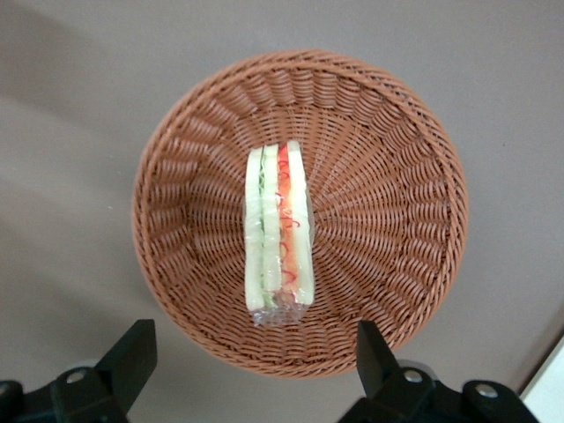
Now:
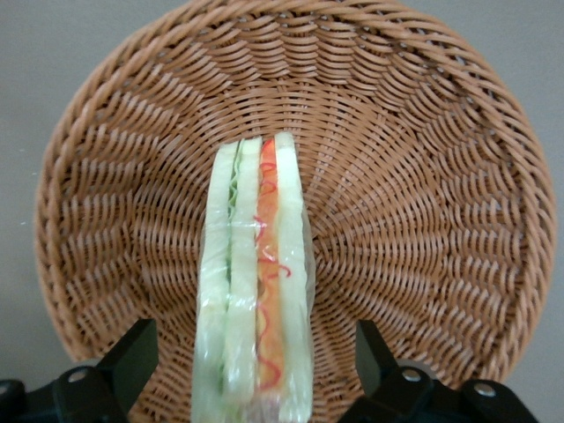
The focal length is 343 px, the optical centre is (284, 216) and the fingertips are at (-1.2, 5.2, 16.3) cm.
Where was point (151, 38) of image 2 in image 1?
[211, 84]
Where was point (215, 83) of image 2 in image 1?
[247, 109]
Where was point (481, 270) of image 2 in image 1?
[427, 230]
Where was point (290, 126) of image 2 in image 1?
[296, 136]
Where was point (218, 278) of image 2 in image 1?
[256, 228]
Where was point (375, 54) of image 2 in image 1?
[350, 90]
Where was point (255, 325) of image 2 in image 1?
[280, 253]
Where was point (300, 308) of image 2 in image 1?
[306, 243]
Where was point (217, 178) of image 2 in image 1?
[250, 170]
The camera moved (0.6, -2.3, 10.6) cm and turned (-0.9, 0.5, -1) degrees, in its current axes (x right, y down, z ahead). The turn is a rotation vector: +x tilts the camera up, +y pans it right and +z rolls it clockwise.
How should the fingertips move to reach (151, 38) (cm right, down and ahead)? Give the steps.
In image 1: (211, 84)
Lens distortion: small
Corrected for the turn = (211, 84) rotated by (0.9, -0.5, 1) degrees = (210, 76)
Parallax in x = 210 − 151 = 59 px
Pixels from centre = 210 − 284 = -74 px
Depth = (focal length × move right − pixels from centre × move ahead) / parallax = (343 × 0.6 − (-74) × 10.6) / 59 = (205.8 − (-784.4)) / 59 = 990.2 / 59 = 16.8 cm
Right of the camera = (x − centre x) × depth / focal length = (151 − 284) × 16.8 / 343 = -6.5 cm
Down from the camera = (y − centre y) × depth / focal length = (38 − 216) × 16.8 / 343 = -8.7 cm
From the fingertips = (right, down, depth) − fingertips = (-6.5, -8.7, 16.8) − (-1.2, 5.2, 16.3) = (-5.3, -13.9, 0.5) cm
Would the fingertips close on that exact spot? no
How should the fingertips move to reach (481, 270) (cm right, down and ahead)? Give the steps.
In image 1: (427, 230)
Lens distortion: small
Corrected for the turn = (427, 230) rotated by (0.9, -0.5, 1) degrees = (423, 227)
Parallax in x = 423 − 481 = -58 px
Pixels from centre = 423 − 284 = 139 px
Depth = (focal length × move right − pixels from centre × move ahead) / parallax = (343 × 0.6 − 139 × 10.6) / (-58) = (205.8 − 1473.4) / (-58) = -1267.6 / (-58) = 21.9 cm
Right of the camera ≈ 12.7 cm
Down from the camera ≈ 3.5 cm
From the fingertips = (right, down, depth) − fingertips = (12.7, 3.5, 21.9) − (-1.2, 5.2, 16.3) = (13.9, -1.7, 5.6) cm
Would the fingertips close on that exact spot? no
